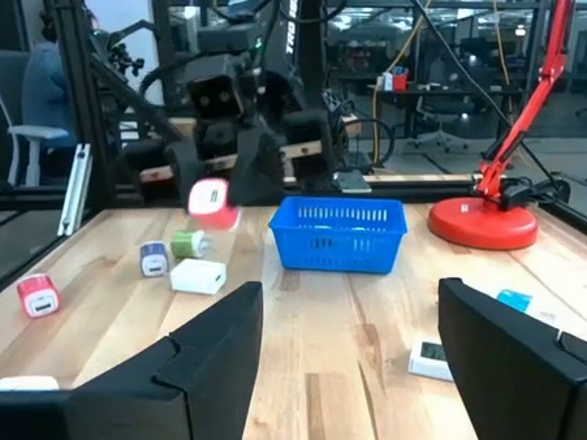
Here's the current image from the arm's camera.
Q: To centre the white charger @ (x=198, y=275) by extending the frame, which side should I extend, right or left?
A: Left.
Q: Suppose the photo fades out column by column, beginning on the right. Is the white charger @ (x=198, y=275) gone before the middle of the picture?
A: No.
